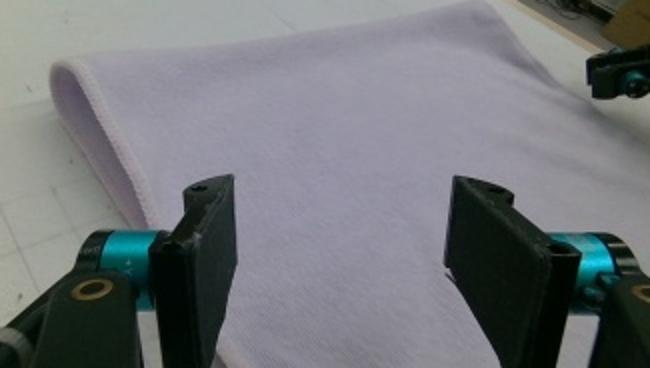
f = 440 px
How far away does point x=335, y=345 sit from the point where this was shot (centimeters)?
16.5 centimeters.
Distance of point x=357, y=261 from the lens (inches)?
7.7 inches.
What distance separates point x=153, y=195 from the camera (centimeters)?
17.6 centimeters.
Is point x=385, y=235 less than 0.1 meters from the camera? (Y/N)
N.
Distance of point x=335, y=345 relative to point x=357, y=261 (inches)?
1.7 inches.
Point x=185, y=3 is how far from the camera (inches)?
12.4 inches.
